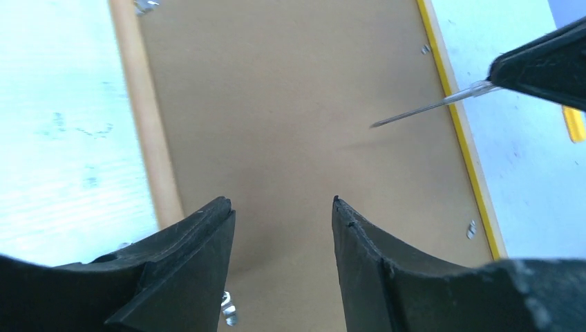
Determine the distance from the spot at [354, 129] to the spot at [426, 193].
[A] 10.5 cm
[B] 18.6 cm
[A]
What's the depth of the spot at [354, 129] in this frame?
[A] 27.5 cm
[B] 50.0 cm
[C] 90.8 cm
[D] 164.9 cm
[A]
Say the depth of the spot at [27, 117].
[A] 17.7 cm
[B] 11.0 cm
[A]
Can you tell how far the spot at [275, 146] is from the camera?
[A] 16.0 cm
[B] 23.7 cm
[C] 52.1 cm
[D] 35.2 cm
[B]
